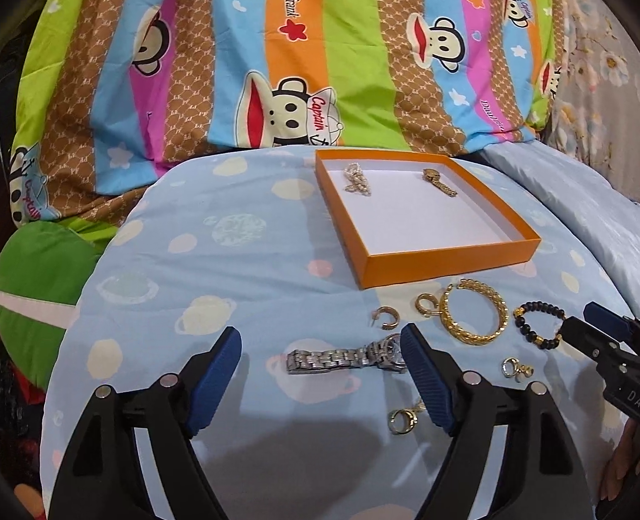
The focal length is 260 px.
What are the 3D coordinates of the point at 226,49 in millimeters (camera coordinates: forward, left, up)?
(354, 186, 424)

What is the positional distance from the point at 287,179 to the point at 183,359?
23.9 centimetres

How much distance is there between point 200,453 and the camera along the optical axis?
0.09 m

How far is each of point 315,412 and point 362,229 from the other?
165 millimetres

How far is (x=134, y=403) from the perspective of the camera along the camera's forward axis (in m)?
0.06

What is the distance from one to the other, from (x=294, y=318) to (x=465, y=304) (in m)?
0.13

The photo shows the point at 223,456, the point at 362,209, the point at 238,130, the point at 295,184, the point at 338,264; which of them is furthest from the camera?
the point at 238,130

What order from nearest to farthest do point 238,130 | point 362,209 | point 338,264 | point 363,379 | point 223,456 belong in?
1. point 223,456
2. point 363,379
3. point 338,264
4. point 362,209
5. point 238,130

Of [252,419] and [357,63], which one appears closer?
[252,419]

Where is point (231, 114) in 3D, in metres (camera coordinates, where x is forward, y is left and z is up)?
(0.416, 0.172, 0.283)

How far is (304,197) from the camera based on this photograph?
0.27m

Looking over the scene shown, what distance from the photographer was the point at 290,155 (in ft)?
1.18

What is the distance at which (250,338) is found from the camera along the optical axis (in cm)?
14.7

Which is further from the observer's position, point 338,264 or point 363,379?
point 338,264

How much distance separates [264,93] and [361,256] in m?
0.40

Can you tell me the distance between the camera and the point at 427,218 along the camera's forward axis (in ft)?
0.83

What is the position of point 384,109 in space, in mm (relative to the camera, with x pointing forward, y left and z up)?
(474, -140, 329)

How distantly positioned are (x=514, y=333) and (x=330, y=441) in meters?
0.15

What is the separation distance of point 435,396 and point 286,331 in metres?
0.10

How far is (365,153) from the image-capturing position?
12.47 inches

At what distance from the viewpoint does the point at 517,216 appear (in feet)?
0.72

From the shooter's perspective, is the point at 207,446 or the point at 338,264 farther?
the point at 338,264

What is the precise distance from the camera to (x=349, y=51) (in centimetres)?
42.1
